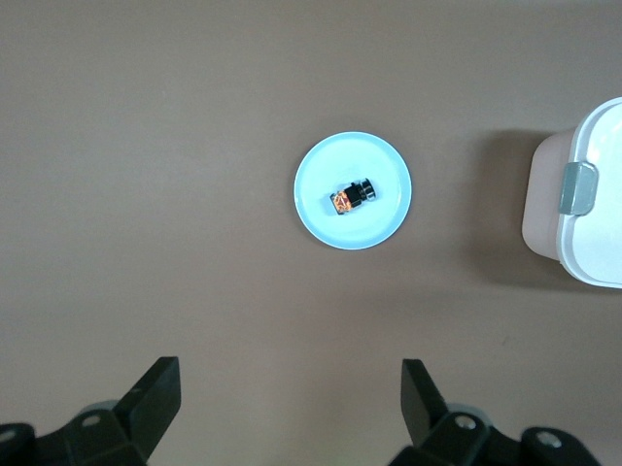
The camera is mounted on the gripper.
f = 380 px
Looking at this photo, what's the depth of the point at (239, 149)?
60.6 cm
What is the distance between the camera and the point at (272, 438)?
65.6 cm
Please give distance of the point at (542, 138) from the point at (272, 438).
68.4 cm
